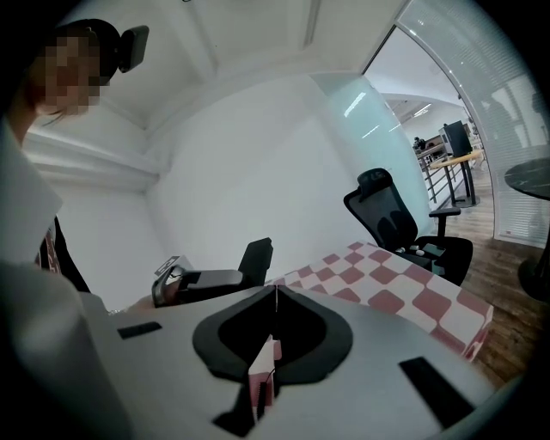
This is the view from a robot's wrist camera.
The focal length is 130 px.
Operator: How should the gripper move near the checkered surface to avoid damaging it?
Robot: Slowly, without scraping it.
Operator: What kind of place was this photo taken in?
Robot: It is an office-like room with white walls and a glass partition.
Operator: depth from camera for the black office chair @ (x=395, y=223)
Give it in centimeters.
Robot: Around 76.3 centimeters.
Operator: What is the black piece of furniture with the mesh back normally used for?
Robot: It is used for sitting on, usually while working at a desk.
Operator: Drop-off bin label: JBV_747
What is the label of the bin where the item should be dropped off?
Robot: JBV_747
